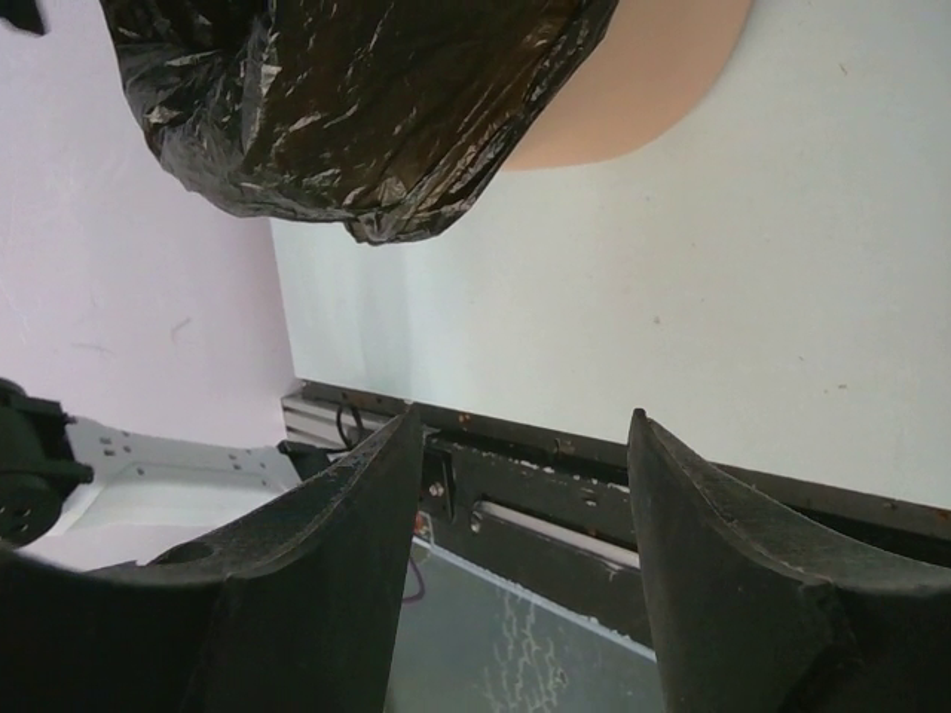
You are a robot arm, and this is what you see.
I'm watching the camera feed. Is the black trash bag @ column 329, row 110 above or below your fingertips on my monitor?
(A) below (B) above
B
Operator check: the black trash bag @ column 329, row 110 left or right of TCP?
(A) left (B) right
A
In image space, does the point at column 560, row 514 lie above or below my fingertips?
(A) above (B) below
B
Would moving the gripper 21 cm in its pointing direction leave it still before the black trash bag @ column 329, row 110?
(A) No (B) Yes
A
